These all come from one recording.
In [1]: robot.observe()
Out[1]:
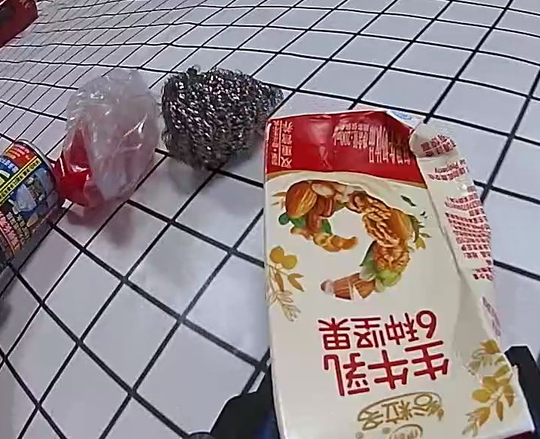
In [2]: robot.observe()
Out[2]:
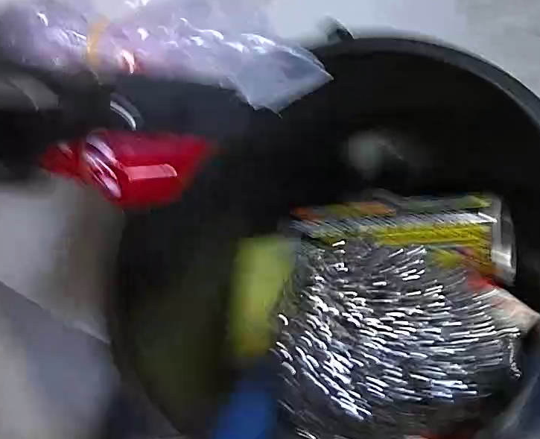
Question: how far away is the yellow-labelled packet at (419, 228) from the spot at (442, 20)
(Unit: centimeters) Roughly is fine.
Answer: 55

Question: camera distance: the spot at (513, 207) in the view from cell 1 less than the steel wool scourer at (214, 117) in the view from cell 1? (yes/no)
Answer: Yes.

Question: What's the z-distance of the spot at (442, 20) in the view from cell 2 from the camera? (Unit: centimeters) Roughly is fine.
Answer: 64

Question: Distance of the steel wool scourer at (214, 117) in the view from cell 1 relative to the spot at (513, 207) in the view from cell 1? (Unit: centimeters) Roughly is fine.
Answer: 15

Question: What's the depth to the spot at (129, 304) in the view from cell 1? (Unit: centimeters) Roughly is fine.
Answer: 21

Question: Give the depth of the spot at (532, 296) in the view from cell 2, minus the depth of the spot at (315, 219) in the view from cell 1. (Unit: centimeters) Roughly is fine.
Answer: 9

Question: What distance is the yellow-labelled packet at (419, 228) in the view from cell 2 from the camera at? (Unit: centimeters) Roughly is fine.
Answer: 24

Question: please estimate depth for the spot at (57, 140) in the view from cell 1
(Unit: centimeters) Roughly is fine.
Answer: 35

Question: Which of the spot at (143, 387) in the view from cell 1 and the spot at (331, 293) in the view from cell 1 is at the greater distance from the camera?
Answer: spot at (143, 387) in the view from cell 1

